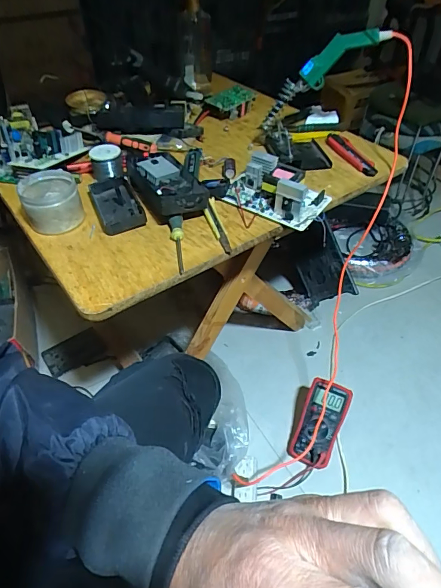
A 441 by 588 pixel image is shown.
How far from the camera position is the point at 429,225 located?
145.2cm

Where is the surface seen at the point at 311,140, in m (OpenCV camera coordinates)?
(0.182, -0.307, 0.808)

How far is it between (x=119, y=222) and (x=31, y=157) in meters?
0.226

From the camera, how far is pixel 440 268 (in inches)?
51.70

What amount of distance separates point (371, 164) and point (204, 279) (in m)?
0.599

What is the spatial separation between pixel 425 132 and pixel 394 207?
24.6cm

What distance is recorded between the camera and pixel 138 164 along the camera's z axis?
64.6 cm

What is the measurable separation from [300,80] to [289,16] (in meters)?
0.948

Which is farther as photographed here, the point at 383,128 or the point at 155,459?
the point at 383,128

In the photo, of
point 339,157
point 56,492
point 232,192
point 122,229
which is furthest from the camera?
point 339,157

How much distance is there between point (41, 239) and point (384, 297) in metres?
1.007

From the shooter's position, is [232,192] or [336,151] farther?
[336,151]

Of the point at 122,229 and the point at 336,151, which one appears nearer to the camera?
the point at 122,229

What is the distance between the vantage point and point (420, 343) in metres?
1.146

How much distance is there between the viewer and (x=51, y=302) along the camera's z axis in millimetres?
1244

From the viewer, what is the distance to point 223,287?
31.15 inches

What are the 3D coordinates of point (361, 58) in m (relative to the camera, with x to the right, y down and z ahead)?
(0.546, -0.915, 1.570)

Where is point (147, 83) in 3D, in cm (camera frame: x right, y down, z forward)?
(-15.4, -44.5, 85.5)

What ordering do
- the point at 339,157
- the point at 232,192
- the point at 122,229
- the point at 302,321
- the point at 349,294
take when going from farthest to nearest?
1. the point at 349,294
2. the point at 302,321
3. the point at 339,157
4. the point at 232,192
5. the point at 122,229

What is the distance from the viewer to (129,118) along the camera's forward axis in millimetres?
763

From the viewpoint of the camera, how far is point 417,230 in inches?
56.54

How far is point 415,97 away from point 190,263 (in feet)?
3.510

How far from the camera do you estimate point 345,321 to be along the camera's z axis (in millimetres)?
1187
